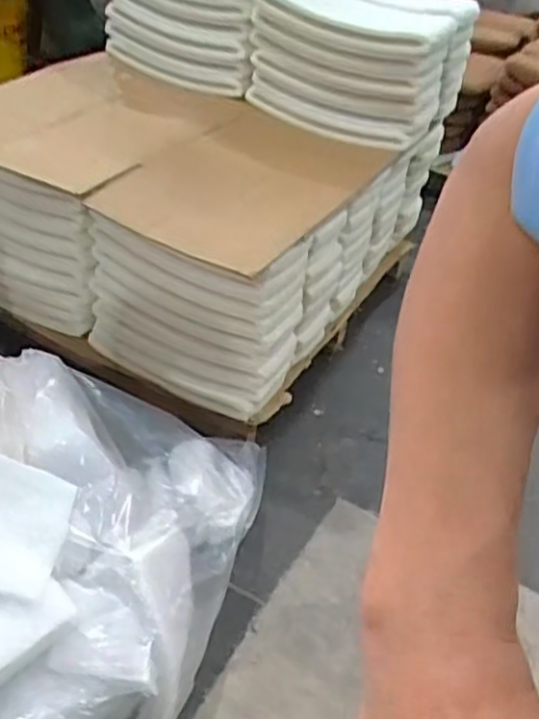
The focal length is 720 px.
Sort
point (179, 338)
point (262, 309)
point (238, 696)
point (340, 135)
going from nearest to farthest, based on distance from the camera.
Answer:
1. point (238, 696)
2. point (262, 309)
3. point (179, 338)
4. point (340, 135)

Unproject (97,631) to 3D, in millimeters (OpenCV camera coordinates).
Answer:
(-272, 432, 1104)

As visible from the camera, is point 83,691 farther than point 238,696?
No

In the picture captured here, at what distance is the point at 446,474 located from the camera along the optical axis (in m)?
0.313

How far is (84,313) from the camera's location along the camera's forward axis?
1702 mm

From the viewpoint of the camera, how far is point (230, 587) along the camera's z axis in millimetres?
1382

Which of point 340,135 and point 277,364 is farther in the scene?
point 340,135

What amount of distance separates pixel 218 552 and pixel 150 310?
0.570 metres

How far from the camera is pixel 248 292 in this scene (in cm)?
144.3

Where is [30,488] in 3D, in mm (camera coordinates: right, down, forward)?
(-414, 223, 1215)

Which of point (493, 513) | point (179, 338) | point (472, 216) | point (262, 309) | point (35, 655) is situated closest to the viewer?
point (493, 513)

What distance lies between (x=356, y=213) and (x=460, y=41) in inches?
16.69

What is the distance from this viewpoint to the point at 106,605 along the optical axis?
1.132 meters

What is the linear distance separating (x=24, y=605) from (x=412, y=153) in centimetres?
145.3

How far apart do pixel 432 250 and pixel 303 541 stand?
1313 mm

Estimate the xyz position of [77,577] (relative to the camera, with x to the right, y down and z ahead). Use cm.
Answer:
(-31.8, 36.1, 115.8)

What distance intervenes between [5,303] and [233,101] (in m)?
0.822

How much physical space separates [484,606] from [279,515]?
1.301 meters

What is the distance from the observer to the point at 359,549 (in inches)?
60.41

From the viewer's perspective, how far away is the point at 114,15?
204.2cm

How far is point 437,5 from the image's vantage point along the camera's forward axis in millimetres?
1894

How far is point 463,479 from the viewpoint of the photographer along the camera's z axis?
1.022 ft

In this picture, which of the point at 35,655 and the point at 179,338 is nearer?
the point at 35,655
